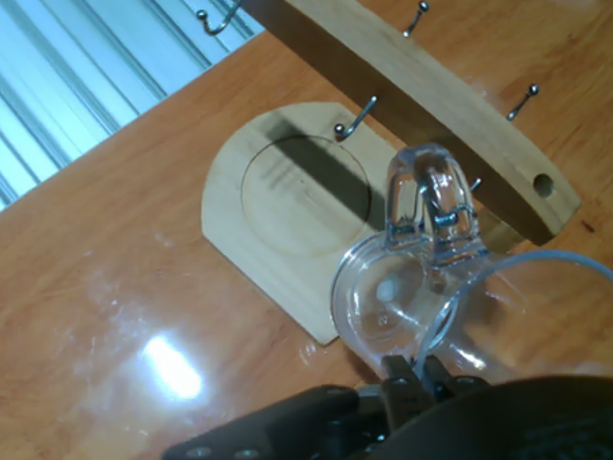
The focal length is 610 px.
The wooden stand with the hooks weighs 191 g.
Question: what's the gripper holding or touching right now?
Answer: A clear, see-through cup

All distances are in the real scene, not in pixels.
Question: Please compute the straight-line distance between the spot at pixel 526,204 and the spot at pixel 259,255.
Answer: About 23.7 cm.

Question: Estimate how far the light wooden base plate at 271,205 lies from the spot at pixel 472,149 in the physical scene.
Answer: Roughly 23.4 cm.

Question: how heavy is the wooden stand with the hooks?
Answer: 191 g

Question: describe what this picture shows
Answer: A wrist camera view looking down at a wooden rack with metal hooks on a shiny wood tabletop, with clear drinkware by the dark gripper at the bottom.

Question: Tell me: the spot at pixel 472,149 or the light wooden base plate at 271,205, which is nearer the camera?
Answer: The spot at pixel 472,149 is closer.

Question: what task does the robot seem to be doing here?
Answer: It looks like it's hanging a mug on a hook of the rack, or taking one off.

Question: depth from camera for the spot at pixel 144,211
Answer: 45.4 cm or so.

